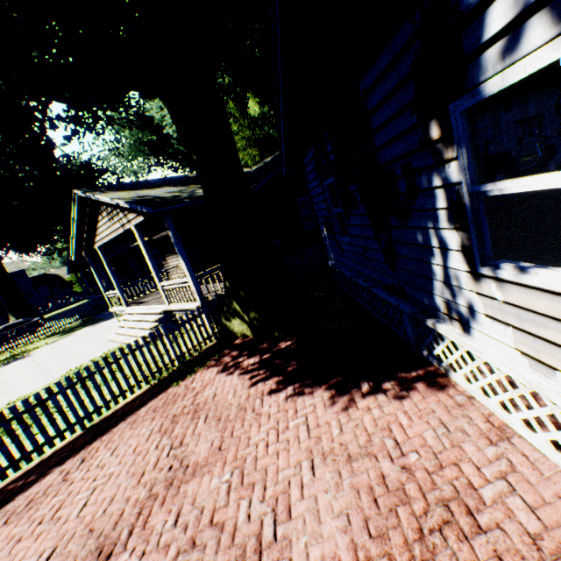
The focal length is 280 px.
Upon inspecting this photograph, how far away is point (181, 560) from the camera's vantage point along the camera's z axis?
303cm

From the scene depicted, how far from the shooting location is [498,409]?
3.43 meters

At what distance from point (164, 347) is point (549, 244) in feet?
29.6

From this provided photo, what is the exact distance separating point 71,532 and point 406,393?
16.7ft

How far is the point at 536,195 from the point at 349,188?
8.49 meters

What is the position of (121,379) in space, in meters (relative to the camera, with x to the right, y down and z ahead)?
(-4.80, 3.00, 8.46)

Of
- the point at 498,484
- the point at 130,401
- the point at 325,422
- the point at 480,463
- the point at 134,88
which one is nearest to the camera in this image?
the point at 498,484

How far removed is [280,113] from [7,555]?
30.9 feet

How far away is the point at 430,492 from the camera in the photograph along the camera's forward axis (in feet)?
9.46

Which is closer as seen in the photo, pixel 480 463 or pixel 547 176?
pixel 547 176

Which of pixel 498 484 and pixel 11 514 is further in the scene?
pixel 11 514

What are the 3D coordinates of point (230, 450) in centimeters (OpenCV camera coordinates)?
(-78, 262, 433)

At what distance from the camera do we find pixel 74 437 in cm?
614

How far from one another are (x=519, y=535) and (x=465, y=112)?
3642mm

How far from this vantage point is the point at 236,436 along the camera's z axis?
4.56 m

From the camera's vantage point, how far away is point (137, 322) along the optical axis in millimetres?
12992

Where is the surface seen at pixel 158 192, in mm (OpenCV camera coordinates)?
(-4622, -3330, 10602)

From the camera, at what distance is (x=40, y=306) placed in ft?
158

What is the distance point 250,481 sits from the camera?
3684 mm

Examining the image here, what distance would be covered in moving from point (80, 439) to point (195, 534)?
14.2ft

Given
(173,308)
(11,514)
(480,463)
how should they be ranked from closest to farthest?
(480,463), (11,514), (173,308)

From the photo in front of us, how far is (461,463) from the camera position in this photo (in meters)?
3.05
